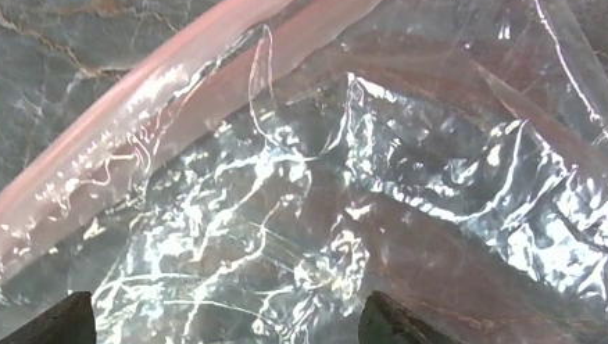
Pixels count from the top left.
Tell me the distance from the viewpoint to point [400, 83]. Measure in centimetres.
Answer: 19.5 cm
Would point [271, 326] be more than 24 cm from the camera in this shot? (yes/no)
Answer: no
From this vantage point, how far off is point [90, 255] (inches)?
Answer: 7.8 in
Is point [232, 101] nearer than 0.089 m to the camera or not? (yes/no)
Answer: no
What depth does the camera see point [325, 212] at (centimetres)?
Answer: 18.9 cm
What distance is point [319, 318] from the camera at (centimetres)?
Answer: 18.2 cm
